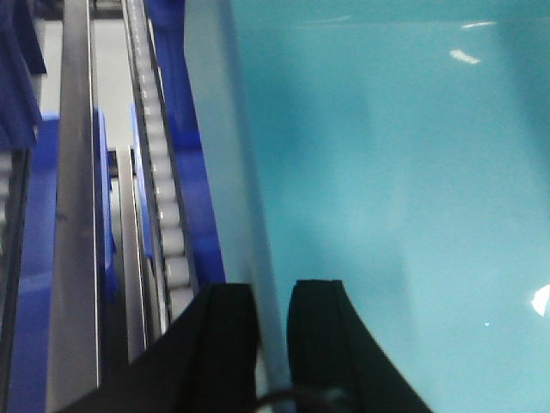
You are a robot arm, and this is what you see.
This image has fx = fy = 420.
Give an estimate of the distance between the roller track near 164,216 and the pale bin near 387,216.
0.289 metres
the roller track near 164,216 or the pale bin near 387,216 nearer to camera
the pale bin
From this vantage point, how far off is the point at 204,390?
0.072 metres
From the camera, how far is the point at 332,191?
0.210 metres
